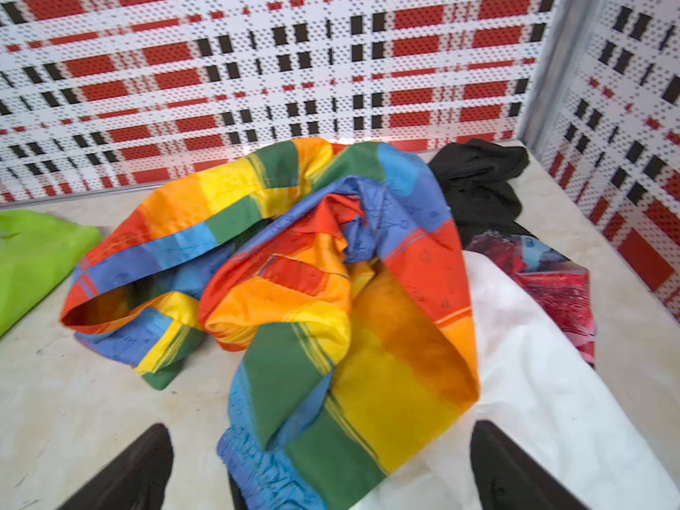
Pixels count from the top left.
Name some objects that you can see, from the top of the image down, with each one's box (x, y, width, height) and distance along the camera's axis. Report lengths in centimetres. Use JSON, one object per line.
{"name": "black cloth", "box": [429, 139, 103, 109], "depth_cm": 42.1}
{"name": "red patterned cloth", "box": [465, 230, 130, 136], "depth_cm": 26.7}

